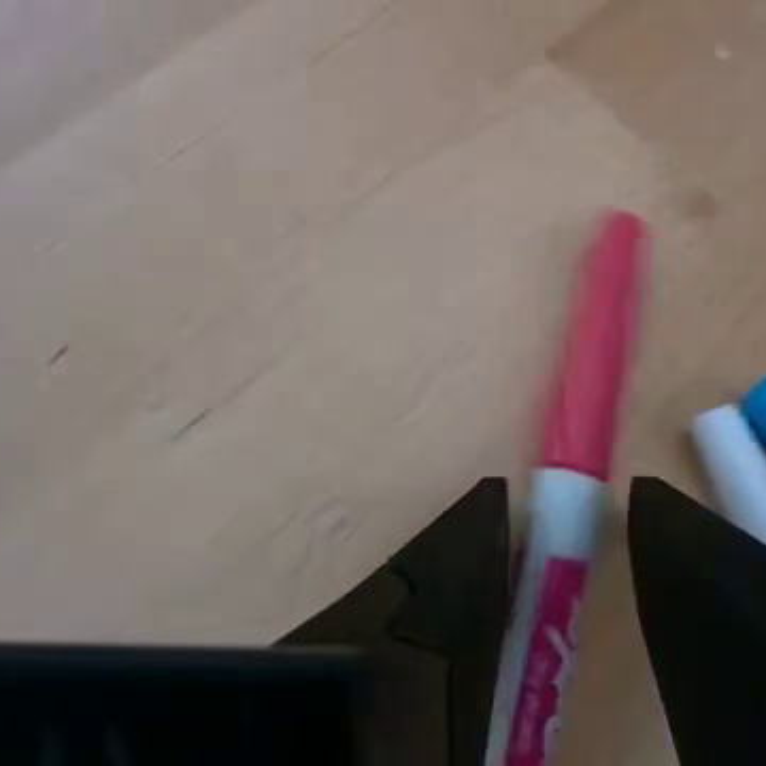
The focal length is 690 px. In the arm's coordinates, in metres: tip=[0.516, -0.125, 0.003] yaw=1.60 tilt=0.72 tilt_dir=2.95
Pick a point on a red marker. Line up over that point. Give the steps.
Red marker: pixel (588, 364)
Spot straight below the gripper: (546, 509)
Gap right in the image: about 0.006 m
Gap up in the image: about 0.022 m
Image right, in the arm's axes = (cos(yaw), sin(yaw)) = (cos(1.60), sin(1.60)) = (-0.029, 1.000)
Image up, in the arm's axes = (-sin(yaw), cos(yaw)) = (-1.000, -0.029)
Move = gap right * image right + gap up * image up = 0.006 * (-0.029, 1.000) + 0.022 * (-1.000, -0.029) = (-0.022, 0.005) m
Target = tip + move = (0.516, -0.125) + (-0.022, 0.005) = (0.494, -0.120) m
Distance to move = sqrt((-0.022)^2 + 0.005^2) = 0.023 m
Lined up before moving (within 0.02 m)? 0.023 >= 0.02, so no
